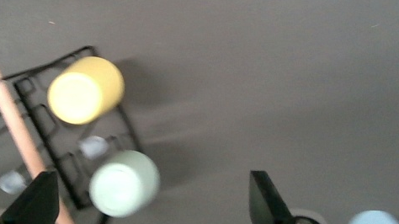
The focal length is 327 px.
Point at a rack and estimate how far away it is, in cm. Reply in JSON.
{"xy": [35, 104], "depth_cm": 50.1}
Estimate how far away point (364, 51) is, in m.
0.502
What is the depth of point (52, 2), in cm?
48.6
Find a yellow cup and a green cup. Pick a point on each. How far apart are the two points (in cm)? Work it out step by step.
Yellow cup: at (83, 91), depth ≈ 34.4 cm
Green cup: at (122, 183), depth ≈ 36.2 cm
Gap in the image plane ≈ 11.1 cm
Depth gap = 36.2 − 34.4 = 1.8 cm
Straight-line distance = √(gap in the image plane² + depth gap²) = √(11.1² + 1.8²) = 11.2 cm
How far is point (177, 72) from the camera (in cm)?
50.0
